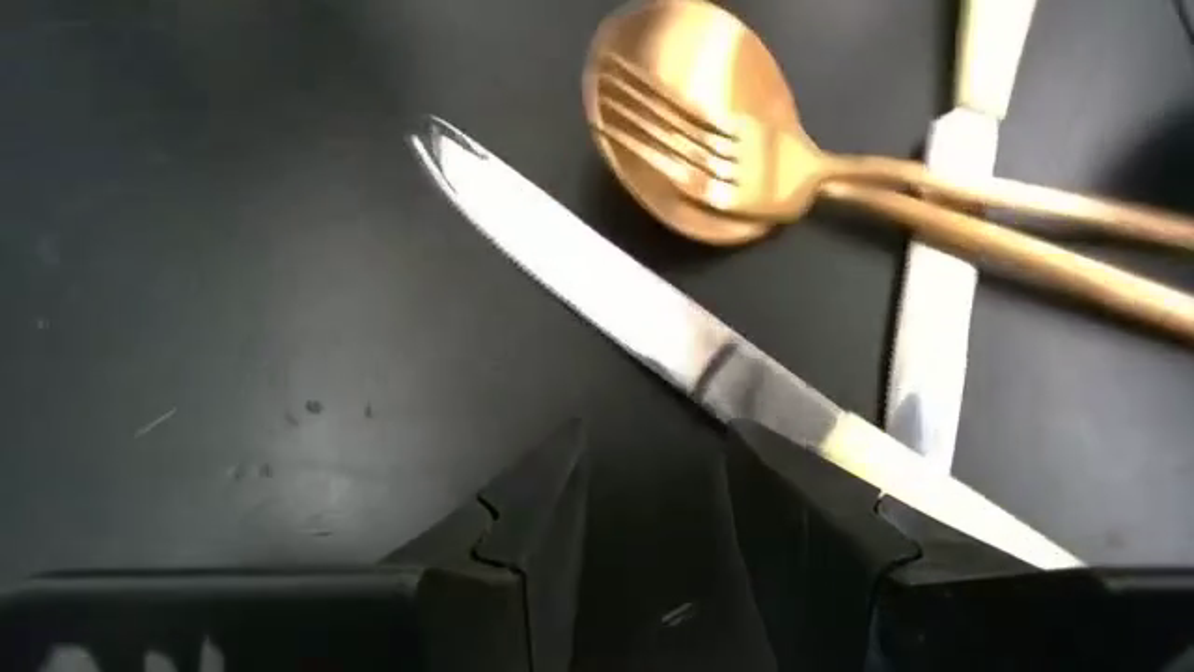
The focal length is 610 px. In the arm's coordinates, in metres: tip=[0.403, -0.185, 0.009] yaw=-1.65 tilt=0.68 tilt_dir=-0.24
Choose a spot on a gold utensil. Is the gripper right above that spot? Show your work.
Gold utensil: at (691, 103)
Spot straight below the gripper: (653, 451)
Error right in the picture ≈ 0.006 m
Error up in the picture ≈ 0.063 m
Picture right, in the arm's axes = (cos(yaw), sin(yaw)) = (cos(-1.65), sin(-1.65)) = (-0.079, -0.997)
Picture up, in the arm's axes = (-sin(yaw), cos(yaw)) = (0.997, -0.079)
Move = error right × picture right + error up × picture up = 0.006 × (-0.079, -0.997) + 0.063 × (0.997, -0.079) = (0.062, -0.011) m
Target = tip + move = (0.403, -0.185) + (0.062, -0.011) = (0.465, -0.196) m
Length of the move = √(0.062² + (-0.011)²) = 0.063 m
Lined up (within 0.02 m)? 0.063 ≥ 0.02, so no
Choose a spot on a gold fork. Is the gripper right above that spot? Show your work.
Gold fork: at (694, 148)
Spot straight below the gripper: (653, 451)
Error right in the picture ≈ 0.007 m
Error up in the picture ≈ 0.055 m
Picture right, in the arm's axes = (cos(yaw), sin(yaw)) = (cos(-1.65), sin(-1.65)) = (-0.079, -0.997)
Picture up, in the arm's axes = (-sin(yaw), cos(yaw)) = (0.997, -0.079)
Move = error right × picture right + error up × picture up = 0.007 × (-0.079, -0.997) + 0.055 × (0.997, -0.079) = (0.054, -0.011) m
Target = tip + move = (0.403, -0.185) + (0.054, -0.011) = (0.457, -0.196) m
Length of the move = √(0.054² + (-0.011)²) = 0.055 m
Lined up (within 0.02 m)? 0.055 ≥ 0.02, so no
